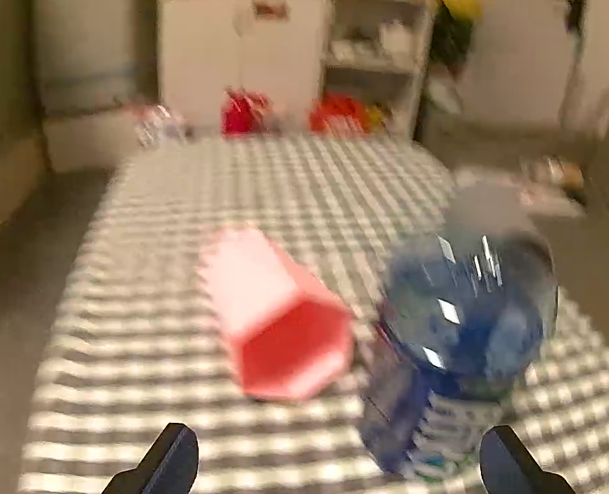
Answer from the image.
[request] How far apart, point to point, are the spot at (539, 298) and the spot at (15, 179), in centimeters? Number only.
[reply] 185.1
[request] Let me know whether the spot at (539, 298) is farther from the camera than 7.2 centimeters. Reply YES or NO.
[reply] YES.
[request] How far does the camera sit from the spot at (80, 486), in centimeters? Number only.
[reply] 16.1
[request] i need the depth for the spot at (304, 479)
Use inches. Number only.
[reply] 6.9
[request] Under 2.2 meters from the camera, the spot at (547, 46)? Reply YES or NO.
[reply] YES.
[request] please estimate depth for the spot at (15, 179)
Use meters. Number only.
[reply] 1.445
